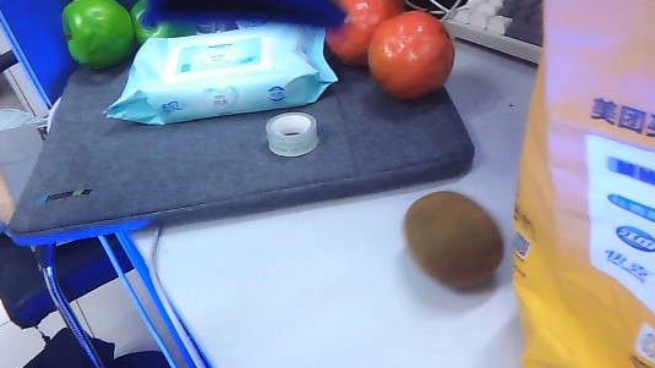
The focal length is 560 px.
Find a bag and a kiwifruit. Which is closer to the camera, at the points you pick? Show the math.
Bag: pixel (606, 179), depth: about 20.2 cm
Kiwifruit: pixel (453, 241), depth: about 37.2 cm
Comparison: 20.2 < 37.2
Answer: bag
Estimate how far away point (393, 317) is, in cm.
37.9
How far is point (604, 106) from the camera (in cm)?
18.0
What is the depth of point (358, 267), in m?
0.418
